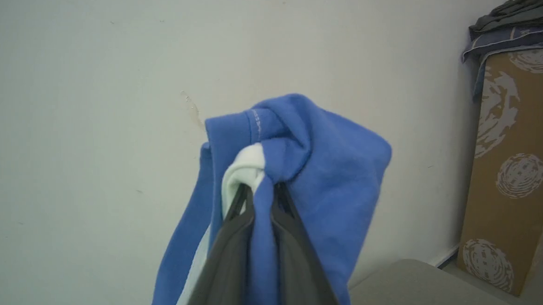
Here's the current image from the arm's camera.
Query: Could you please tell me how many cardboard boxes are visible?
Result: There is one cardboard box visible.
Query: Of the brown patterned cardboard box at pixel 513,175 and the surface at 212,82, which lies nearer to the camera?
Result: The surface at 212,82.
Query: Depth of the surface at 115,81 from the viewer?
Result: 36.7 cm.
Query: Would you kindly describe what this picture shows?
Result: A gripper is holding up a piece of fabric in front of a pale wall, with a patterned box topped by folded fabric off to the right.
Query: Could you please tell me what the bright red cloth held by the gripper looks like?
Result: The cloth held by the gripper is actually blue, not red, and it hangs in folds.
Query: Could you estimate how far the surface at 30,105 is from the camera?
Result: 32.4 cm.
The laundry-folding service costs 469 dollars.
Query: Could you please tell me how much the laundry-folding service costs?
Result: The laundry-folding service costs 469 dollars.
